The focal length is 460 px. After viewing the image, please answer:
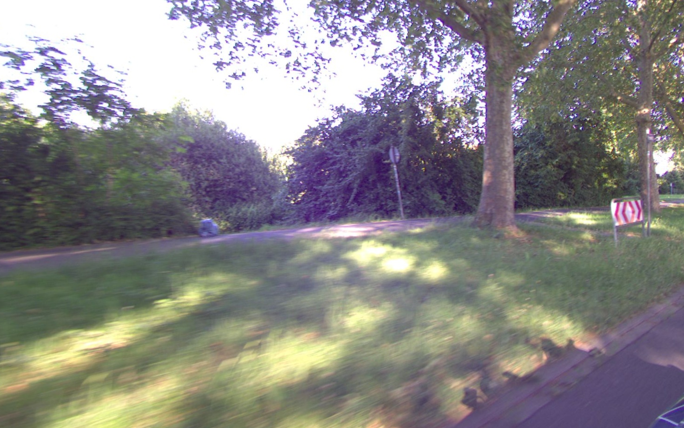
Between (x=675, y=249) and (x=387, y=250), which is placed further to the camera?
(x=675, y=249)

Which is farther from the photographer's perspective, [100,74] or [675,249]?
[100,74]

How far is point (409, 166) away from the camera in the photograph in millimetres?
21623

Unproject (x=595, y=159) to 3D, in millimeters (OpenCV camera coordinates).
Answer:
(17958, -3792, 34304)

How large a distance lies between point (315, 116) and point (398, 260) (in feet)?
59.1

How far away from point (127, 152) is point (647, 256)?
431 inches

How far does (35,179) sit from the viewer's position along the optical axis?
8969mm

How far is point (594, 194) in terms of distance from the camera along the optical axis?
37727 millimetres

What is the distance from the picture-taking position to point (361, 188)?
20.7 meters

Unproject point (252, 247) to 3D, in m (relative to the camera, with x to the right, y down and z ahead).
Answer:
(-1.55, 0.56, 7.88)

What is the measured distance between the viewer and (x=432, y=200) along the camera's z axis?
2079cm

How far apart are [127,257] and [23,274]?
1693 mm

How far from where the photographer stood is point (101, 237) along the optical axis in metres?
9.70

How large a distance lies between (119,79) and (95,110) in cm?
109

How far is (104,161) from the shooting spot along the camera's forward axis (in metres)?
11.2

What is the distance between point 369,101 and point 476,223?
40.1 ft

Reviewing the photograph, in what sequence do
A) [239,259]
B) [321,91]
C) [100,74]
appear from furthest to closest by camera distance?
[321,91] → [100,74] → [239,259]

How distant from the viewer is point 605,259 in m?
8.35

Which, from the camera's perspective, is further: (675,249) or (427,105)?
(427,105)

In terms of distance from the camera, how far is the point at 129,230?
10102mm

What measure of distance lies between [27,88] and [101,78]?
1.66m

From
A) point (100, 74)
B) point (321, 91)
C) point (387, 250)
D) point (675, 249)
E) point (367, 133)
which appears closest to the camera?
point (387, 250)

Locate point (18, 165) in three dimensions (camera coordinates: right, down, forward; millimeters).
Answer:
(-6732, -961, 9044)
